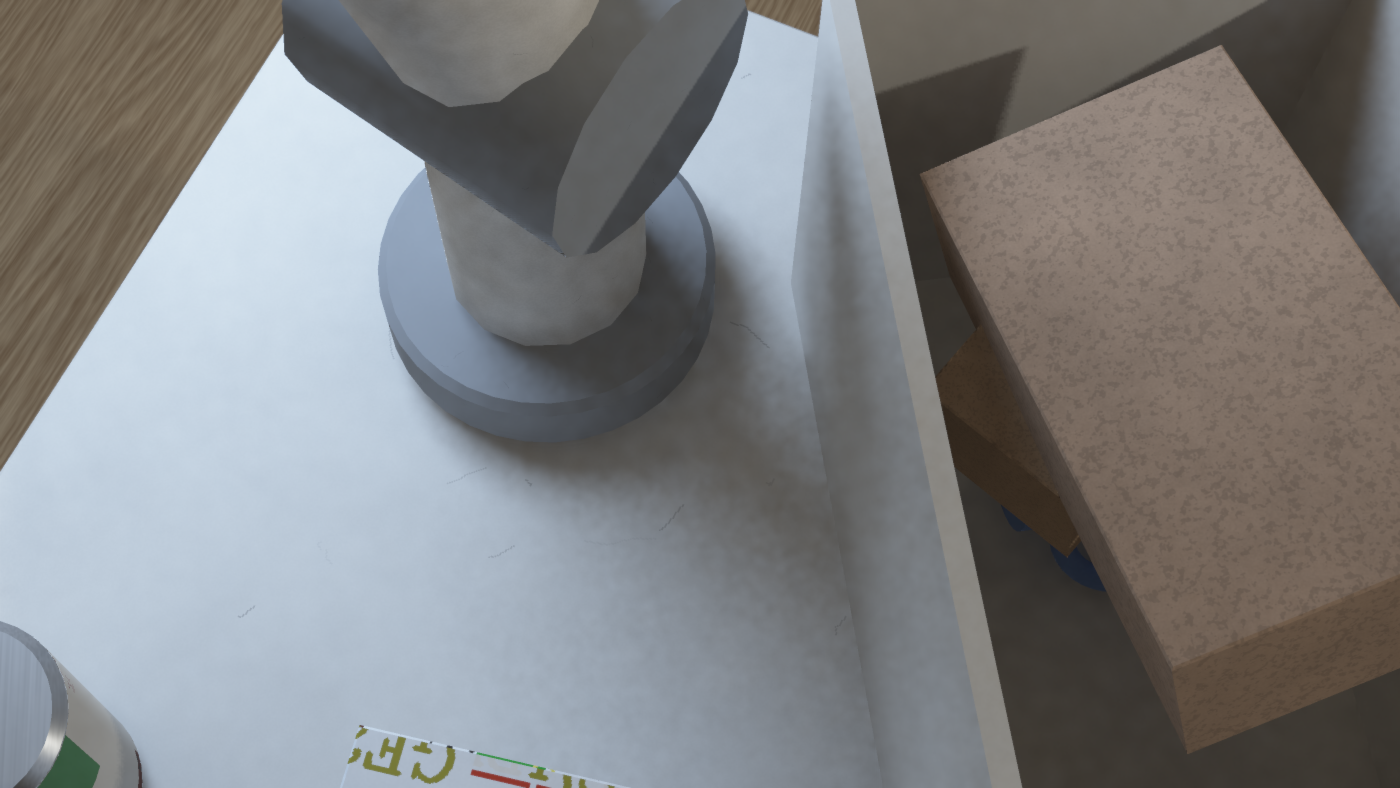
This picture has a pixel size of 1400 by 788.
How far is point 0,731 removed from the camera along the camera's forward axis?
0.656 m

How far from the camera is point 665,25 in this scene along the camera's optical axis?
2.024ft

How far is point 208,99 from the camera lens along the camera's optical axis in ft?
6.015

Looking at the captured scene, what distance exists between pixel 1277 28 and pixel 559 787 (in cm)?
38.0

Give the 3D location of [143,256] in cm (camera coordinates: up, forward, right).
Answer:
(6.0, 85.6, -24.4)

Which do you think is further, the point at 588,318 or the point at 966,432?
the point at 588,318

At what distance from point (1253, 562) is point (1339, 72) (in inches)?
9.85

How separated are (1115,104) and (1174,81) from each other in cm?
2.0

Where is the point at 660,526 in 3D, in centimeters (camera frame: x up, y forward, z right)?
(-5.5, 80.6, -1.6)

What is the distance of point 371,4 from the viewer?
0.552m

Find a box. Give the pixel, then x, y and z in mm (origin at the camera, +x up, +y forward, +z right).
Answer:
(1197,384), at (3, 579, 147)

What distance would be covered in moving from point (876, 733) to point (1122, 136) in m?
0.259

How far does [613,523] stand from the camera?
31.75 inches

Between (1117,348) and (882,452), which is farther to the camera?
(882,452)

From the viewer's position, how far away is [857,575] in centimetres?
75.9

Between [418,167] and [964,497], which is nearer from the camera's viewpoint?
[964,497]

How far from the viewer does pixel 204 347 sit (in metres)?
0.838

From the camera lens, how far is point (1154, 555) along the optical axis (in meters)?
0.554
